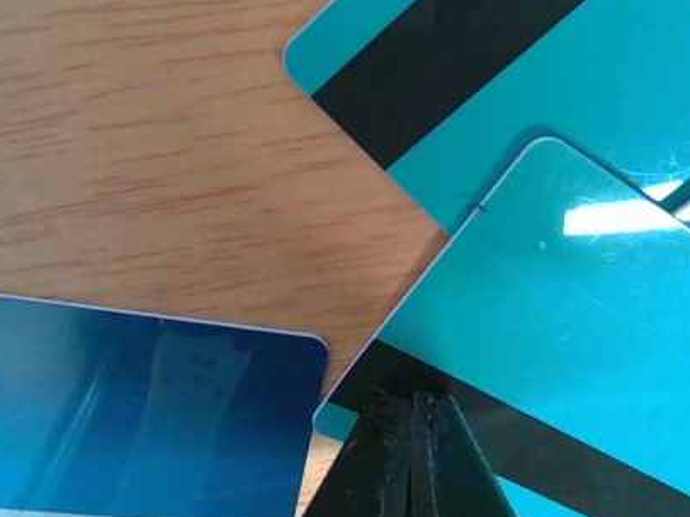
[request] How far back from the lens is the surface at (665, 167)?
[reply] 7.8 centimetres
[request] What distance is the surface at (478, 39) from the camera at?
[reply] 7.1 centimetres
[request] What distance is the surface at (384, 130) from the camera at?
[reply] 7.6 centimetres
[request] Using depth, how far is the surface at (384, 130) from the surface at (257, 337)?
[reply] 3.4 centimetres
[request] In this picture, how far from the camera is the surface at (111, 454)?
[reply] 10.2 centimetres
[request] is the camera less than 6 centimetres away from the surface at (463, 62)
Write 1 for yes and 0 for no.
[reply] 0
